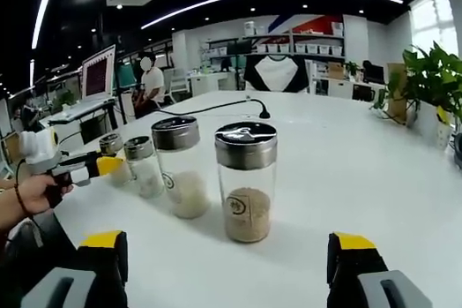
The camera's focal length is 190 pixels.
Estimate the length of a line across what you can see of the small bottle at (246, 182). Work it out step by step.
Physical size ≈ 4.9 cm
Edge pixels: (219, 182), (274, 182)
Apparent size = 274 − 219 = 55 px
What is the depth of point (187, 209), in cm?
22.2
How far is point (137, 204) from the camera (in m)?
0.256
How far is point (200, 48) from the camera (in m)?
5.456
